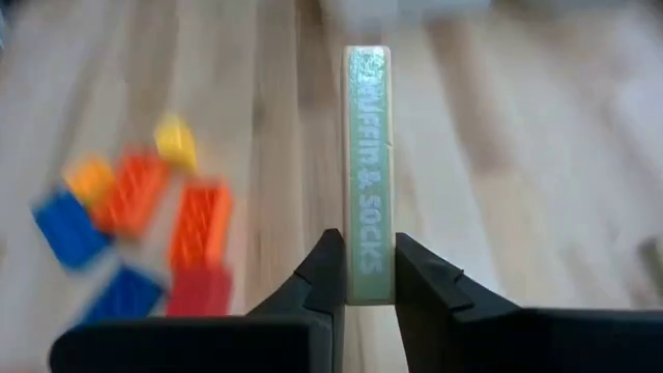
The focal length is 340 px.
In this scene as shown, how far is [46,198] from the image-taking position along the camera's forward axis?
0.963ft

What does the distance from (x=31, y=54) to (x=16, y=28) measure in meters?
0.068

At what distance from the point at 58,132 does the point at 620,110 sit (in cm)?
51.1

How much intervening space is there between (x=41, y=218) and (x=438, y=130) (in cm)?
32.6

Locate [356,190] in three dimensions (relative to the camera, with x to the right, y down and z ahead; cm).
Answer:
(0.6, 0.0, 9.6)

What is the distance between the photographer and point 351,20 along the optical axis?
336 mm

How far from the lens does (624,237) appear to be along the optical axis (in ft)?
0.741

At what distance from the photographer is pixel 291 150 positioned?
0.947 ft

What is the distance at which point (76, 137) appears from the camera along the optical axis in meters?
0.323

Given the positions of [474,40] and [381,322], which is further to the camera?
[474,40]

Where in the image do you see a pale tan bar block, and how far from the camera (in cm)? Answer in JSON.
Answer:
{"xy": [369, 155], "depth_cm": 9.7}

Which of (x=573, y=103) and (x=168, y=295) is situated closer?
(x=168, y=295)

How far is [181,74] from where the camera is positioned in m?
0.348

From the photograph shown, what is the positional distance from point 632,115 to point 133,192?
404 millimetres

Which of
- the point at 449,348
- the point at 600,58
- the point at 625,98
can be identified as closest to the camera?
the point at 449,348

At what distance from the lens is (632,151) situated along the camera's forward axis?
0.254m

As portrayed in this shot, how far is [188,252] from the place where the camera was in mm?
233

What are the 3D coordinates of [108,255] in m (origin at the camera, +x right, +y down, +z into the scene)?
(-0.179, 0.052, 0.262)
